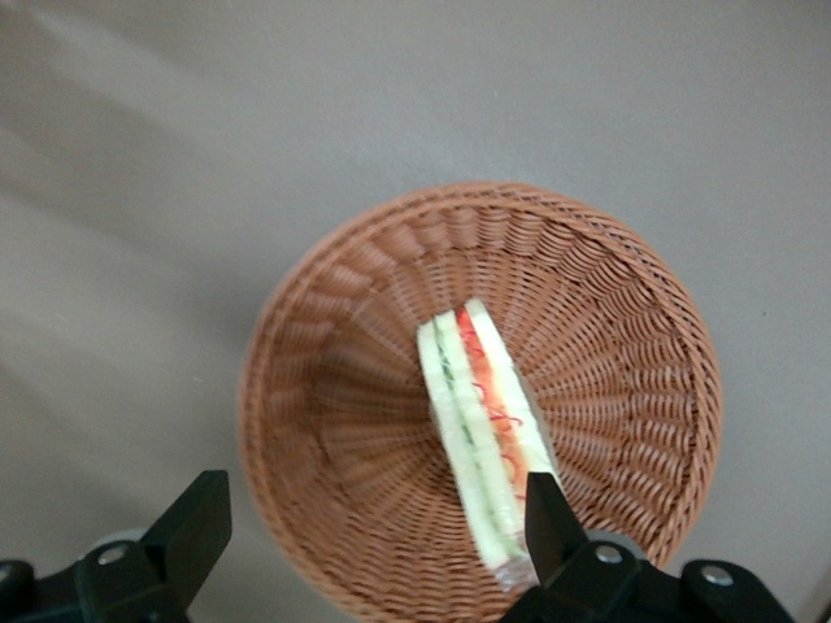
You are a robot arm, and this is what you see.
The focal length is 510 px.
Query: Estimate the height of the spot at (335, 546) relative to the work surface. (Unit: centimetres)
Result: 3.7 cm
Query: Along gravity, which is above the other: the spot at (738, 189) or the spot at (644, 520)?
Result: the spot at (644, 520)
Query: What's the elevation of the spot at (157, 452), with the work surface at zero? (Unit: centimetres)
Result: 0.0 cm
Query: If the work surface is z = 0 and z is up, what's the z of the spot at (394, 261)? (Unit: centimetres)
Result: 2.0 cm
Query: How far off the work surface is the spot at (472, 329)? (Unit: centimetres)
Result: 5.1 cm
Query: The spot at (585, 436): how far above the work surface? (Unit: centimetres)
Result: 1.8 cm
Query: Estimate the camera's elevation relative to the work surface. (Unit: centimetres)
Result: 35.1 cm
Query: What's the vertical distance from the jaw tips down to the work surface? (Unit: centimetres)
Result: 19.5 cm
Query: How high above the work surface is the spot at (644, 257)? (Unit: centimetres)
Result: 5.9 cm
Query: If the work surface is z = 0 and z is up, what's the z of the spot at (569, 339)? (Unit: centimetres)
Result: 1.6 cm
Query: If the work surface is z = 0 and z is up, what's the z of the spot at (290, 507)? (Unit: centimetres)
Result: 4.4 cm
